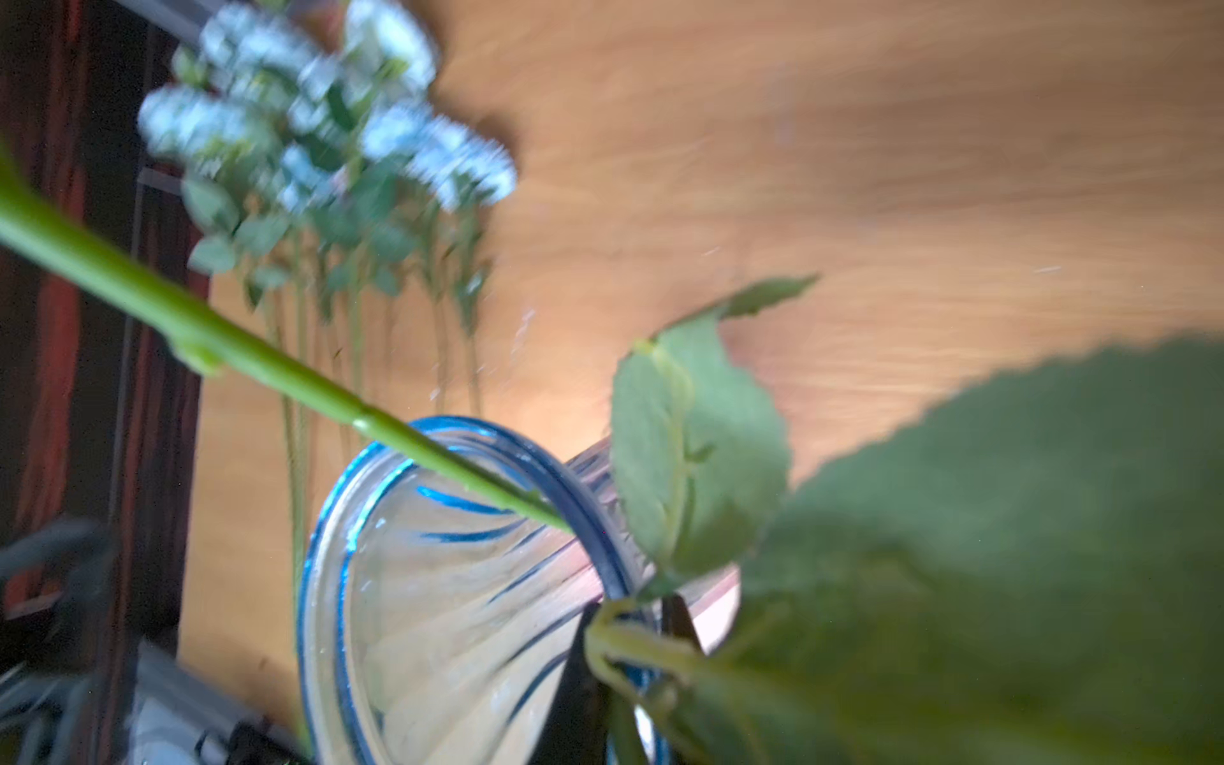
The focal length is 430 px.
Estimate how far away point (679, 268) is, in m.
0.30
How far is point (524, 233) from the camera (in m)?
0.35
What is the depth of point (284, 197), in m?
0.41
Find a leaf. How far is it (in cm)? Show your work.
Position in the image: (210, 259)
Edges: (192, 250), (237, 261)
Size in the image = √((237 − 192)² + (261 − 250)²) = 46 px
Real size ≈ 4.4 cm
Depth = focal length × real size ÷ size in the image = 430 × 4.4 ÷ 46 = 41.1 cm
